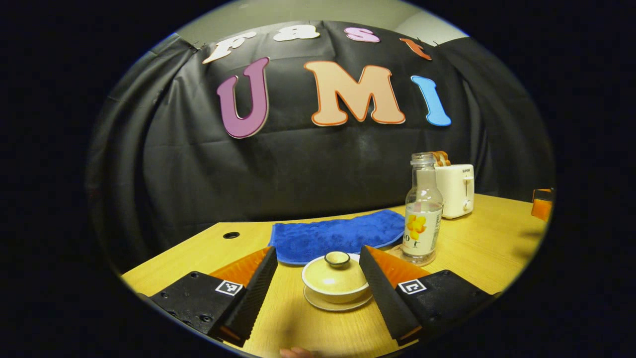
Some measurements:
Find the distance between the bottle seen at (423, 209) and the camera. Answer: 18.3 centimetres
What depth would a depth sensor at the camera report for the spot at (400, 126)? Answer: 47.6 centimetres
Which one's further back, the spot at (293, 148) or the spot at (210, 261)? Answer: the spot at (293, 148)
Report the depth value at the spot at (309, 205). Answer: 55.6 centimetres
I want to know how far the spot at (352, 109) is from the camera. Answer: 45.8 centimetres
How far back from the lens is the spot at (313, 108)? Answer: 46.6 centimetres
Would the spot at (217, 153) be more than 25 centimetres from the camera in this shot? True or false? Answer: true
